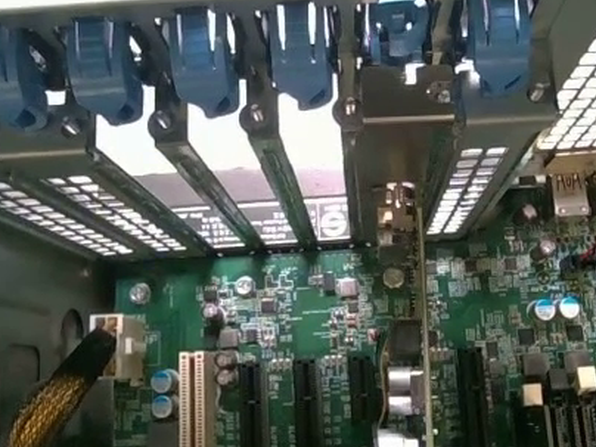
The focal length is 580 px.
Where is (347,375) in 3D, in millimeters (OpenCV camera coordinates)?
(19, 58, 217)

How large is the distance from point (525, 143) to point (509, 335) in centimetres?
10.3

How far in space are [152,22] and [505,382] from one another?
171 millimetres

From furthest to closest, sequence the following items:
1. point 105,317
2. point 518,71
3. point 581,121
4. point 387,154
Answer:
point 105,317 → point 581,121 → point 387,154 → point 518,71

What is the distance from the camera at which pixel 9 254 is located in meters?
0.184

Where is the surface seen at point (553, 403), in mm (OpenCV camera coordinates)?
(91, 64, 196)

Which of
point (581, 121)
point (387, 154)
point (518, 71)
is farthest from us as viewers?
point (581, 121)

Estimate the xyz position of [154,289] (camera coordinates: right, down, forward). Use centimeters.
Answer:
(-5.6, 2.6, 23.4)

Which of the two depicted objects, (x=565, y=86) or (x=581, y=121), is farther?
(x=581, y=121)

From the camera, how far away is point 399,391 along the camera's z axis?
0.157 metres

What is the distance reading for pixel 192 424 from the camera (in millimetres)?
209

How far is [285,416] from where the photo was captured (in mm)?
216

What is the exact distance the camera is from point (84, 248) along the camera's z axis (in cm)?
21.3

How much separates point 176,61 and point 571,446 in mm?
184

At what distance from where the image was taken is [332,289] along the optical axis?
0.742 feet

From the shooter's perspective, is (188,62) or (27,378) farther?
(27,378)

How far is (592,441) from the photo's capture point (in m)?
0.197

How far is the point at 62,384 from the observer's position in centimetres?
16.1

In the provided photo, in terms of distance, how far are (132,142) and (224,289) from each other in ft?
0.341

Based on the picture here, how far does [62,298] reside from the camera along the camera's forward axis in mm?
213

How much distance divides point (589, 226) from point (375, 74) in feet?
0.457

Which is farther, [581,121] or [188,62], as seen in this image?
[581,121]

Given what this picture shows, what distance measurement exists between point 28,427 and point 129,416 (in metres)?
0.066
